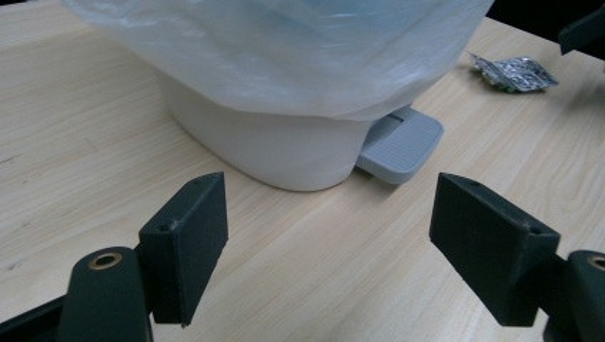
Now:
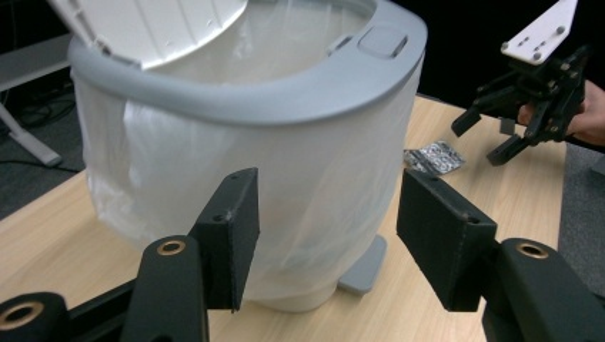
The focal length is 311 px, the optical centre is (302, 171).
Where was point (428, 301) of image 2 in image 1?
hidden
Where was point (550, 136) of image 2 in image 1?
out of view
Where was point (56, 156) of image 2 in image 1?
hidden
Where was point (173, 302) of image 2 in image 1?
on the gripper
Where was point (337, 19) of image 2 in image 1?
out of view
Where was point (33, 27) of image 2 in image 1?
out of view
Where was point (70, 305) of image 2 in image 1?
out of view
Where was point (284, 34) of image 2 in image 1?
out of view
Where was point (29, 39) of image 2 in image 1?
out of view
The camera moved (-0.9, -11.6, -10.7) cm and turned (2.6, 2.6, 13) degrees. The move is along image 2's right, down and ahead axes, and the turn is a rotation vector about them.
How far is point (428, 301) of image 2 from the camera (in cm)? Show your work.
In image 1: hidden, so can't triangulate
Depth by eye ≈ 31.3 cm
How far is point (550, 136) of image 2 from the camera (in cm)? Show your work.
In image 1: out of view, so can't triangulate
Depth by eye ≈ 33.0 cm
